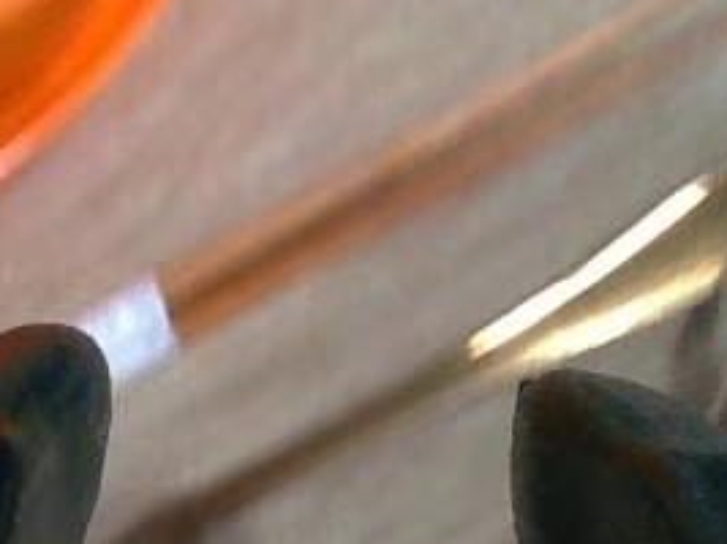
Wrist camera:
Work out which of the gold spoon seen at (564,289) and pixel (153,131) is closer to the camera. gold spoon seen at (564,289)
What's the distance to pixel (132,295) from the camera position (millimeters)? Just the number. 188
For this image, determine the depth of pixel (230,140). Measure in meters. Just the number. 0.208
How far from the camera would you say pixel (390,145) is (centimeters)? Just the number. 20.1
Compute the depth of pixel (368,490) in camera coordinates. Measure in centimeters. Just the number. 16.4
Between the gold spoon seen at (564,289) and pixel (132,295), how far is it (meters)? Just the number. 0.071
